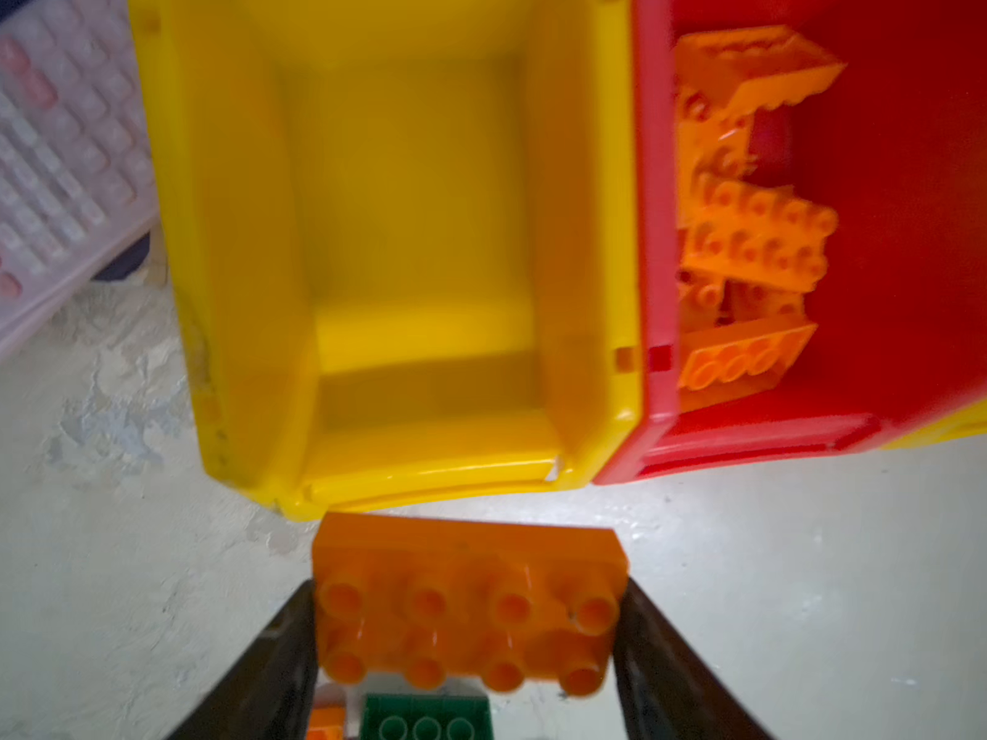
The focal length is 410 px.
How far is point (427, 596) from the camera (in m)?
0.085
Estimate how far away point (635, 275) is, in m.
0.114
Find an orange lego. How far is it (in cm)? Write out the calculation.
Location: (466, 608)
Edges: (315, 597), (618, 615)
Apparent span = √((618 - 315)² + (615 - 597)²) = 304 px
True span ≈ 6.1 cm
Distance = focal length · true span / apparent span = 410 · 6.1 / 304 = 8.2 cm
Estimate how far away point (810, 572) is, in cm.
21.9
